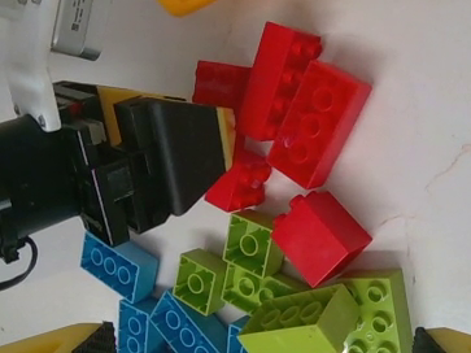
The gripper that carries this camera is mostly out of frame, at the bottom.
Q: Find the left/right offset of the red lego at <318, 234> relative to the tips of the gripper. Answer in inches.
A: right 1.2 inches
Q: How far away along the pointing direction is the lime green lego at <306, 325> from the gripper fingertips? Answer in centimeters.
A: ~12.8 centimeters
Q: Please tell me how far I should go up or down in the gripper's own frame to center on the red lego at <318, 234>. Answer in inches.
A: down 3.2 inches
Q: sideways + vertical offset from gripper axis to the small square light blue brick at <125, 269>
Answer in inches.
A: left 3.9 inches, down 6.4 inches
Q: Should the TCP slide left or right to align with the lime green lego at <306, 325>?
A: right
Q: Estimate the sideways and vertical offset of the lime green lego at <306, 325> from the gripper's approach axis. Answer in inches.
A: right 0.9 inches, down 4.7 inches
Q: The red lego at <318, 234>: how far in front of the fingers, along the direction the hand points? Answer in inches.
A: ~6.1 inches
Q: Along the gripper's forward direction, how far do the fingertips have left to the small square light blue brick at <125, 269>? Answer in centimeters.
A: ~23.0 centimeters
